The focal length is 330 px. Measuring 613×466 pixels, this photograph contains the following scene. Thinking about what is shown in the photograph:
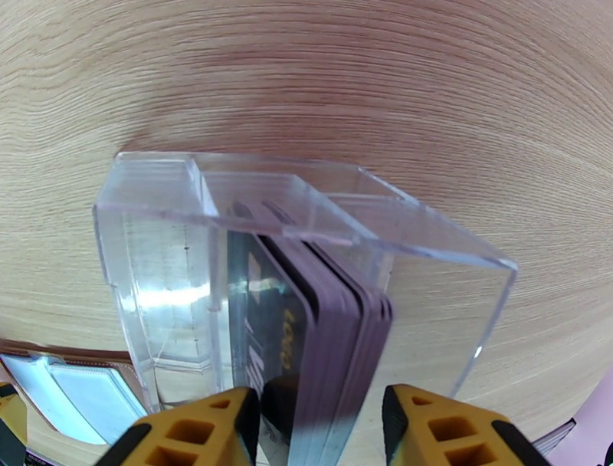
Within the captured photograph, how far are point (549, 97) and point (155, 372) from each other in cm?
24.3

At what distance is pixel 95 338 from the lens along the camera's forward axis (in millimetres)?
134

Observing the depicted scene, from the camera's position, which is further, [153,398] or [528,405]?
[528,405]

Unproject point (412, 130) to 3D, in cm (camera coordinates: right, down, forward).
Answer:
(3.5, -4.0, 10.9)

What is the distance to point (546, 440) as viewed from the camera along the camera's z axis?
331 millimetres

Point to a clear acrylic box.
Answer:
[153,267]

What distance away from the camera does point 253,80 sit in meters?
0.10

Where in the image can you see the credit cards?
(322, 329)

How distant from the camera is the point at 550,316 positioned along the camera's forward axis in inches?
6.67

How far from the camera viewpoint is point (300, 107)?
101 mm

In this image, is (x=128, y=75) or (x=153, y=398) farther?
(x=153, y=398)

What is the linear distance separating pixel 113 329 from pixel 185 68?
125 mm

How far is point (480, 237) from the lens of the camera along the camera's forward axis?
13.2cm

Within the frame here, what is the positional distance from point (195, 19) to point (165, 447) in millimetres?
124

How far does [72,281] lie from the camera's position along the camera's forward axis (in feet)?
0.39

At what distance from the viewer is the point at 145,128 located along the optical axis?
9.7cm

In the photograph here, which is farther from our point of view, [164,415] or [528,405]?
[528,405]

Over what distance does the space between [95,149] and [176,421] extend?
0.325 feet

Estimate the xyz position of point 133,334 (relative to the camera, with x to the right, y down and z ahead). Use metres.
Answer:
(-0.090, 0.046, 0.134)
